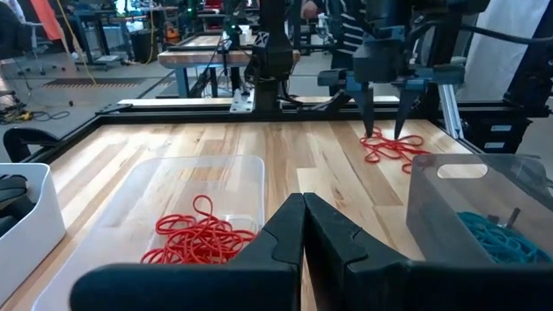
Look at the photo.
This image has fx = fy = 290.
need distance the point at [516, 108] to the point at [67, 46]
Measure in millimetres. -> roughly 5795 mm
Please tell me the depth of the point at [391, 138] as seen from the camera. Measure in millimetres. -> roughly 553 mm
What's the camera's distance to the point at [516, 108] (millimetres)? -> roughly 629 mm
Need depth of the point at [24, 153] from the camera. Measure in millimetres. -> roughly 498 mm
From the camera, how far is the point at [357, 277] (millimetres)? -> roughly 53 mm
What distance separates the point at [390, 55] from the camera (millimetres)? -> roughly 320 mm
